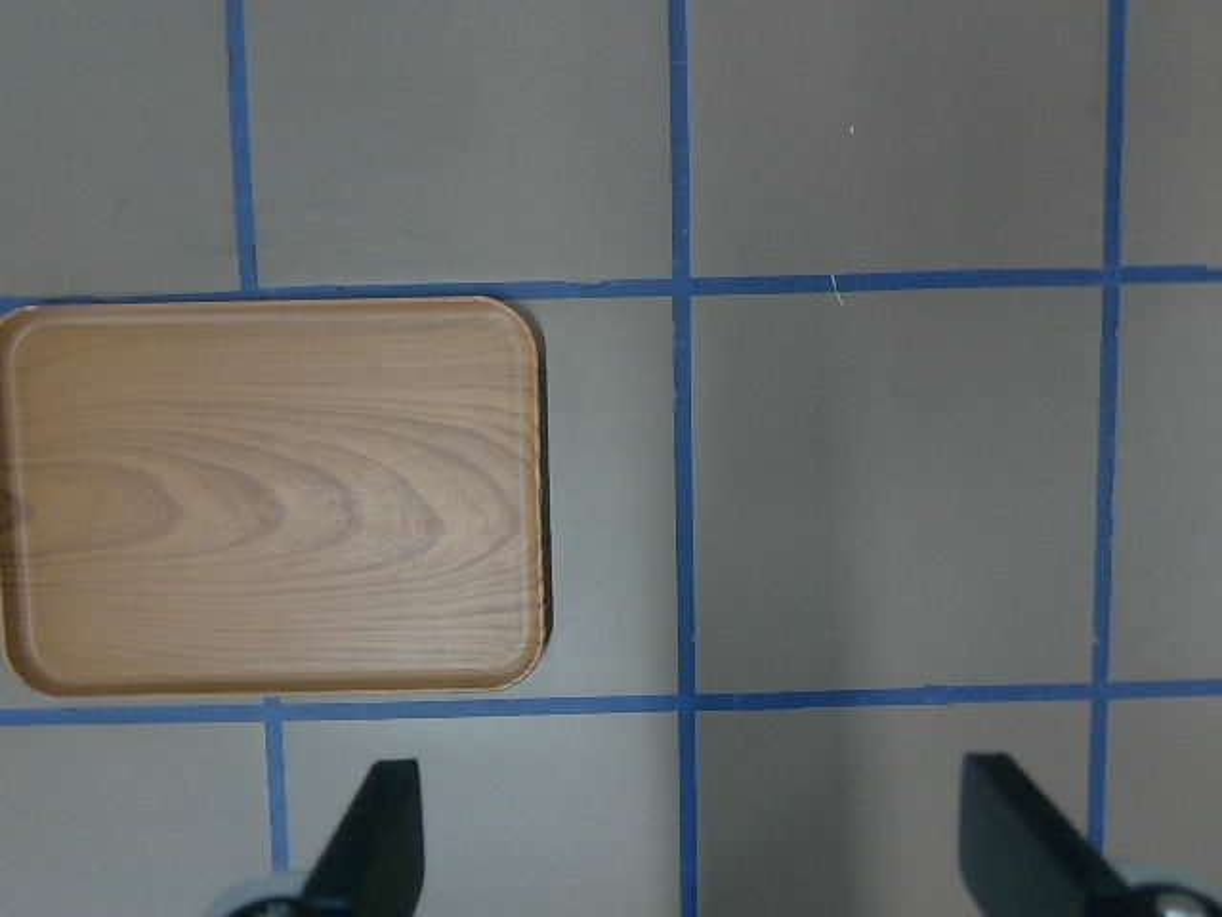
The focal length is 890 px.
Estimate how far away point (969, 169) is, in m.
0.494
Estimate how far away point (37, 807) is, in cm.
52.3
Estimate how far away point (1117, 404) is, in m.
0.505
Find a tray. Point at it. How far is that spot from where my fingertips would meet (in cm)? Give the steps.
Where the fingertips would meet: at (684, 779), depth ≈ 16.0 cm
Tray: at (268, 495), depth ≈ 50.7 cm
Forward = object depth − fingertip depth = 50.7 − 16.0 = 34.7 cm
Right of the fingertips ≈ -21.1 cm
Down from the fingertips ≈ -3.8 cm
Distance = √(forward² + right² + down²) = √(34.7² + (-21.1)² + (-3.8)²) = 40.8 cm
